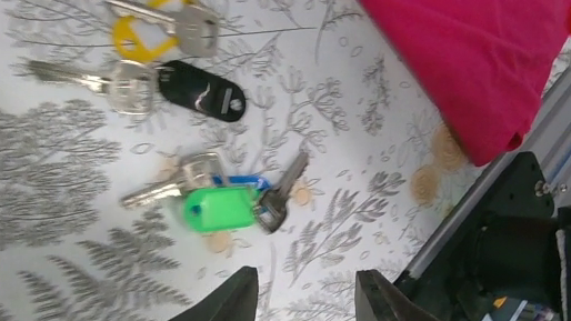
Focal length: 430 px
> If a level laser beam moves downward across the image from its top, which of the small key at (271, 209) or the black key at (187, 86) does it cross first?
The black key
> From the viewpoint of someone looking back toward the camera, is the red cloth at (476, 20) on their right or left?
Left
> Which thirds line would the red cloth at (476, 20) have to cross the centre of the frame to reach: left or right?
Left
